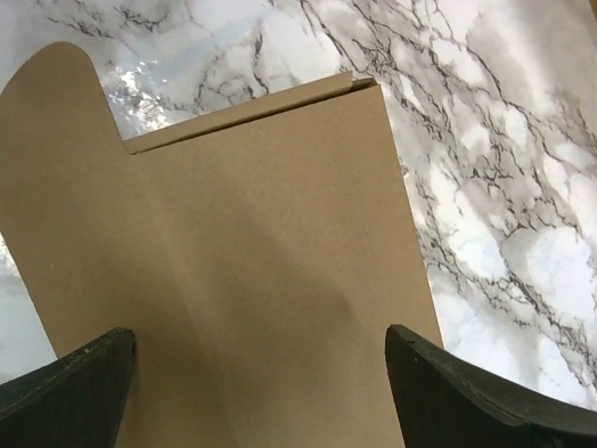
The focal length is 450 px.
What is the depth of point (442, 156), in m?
0.230
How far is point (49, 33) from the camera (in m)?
0.178
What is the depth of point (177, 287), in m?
0.149
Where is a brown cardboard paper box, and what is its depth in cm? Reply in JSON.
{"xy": [243, 234], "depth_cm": 15.2}
